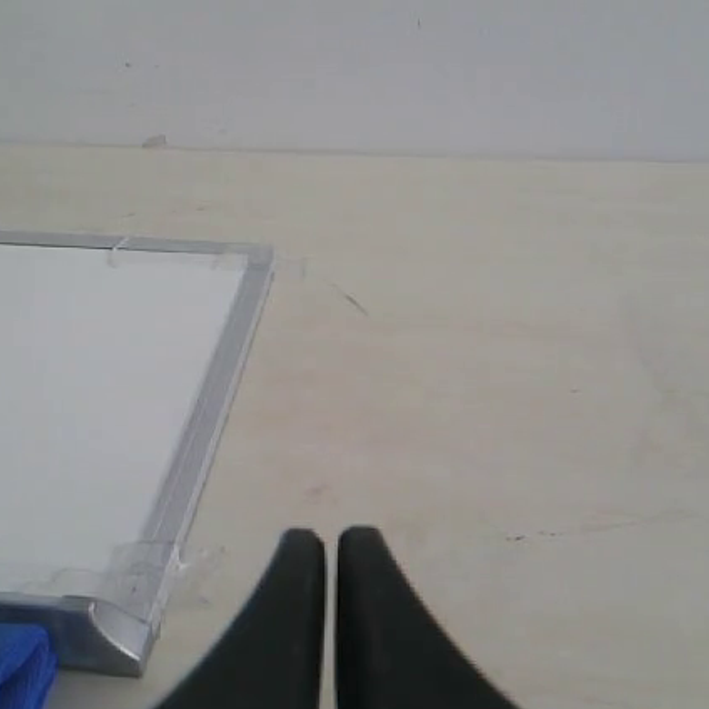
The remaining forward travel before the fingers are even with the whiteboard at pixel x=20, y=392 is 295 mm.
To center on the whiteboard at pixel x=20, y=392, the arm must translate left.
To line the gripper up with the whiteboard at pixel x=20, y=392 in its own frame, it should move 161 mm to the left and 89 mm down.
